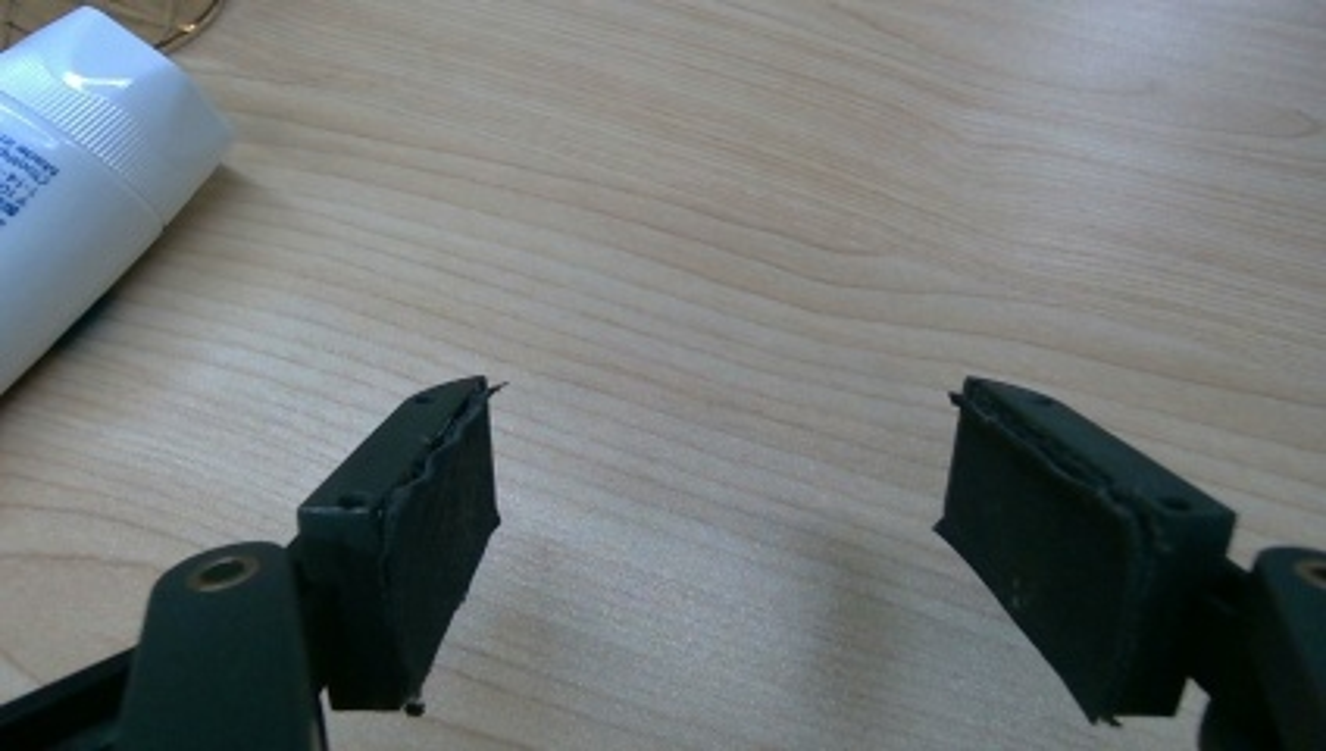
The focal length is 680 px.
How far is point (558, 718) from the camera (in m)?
0.108
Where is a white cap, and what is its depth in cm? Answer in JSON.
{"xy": [86, 73], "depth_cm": 12.9}
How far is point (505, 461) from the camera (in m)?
0.131
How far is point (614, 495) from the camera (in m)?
0.128
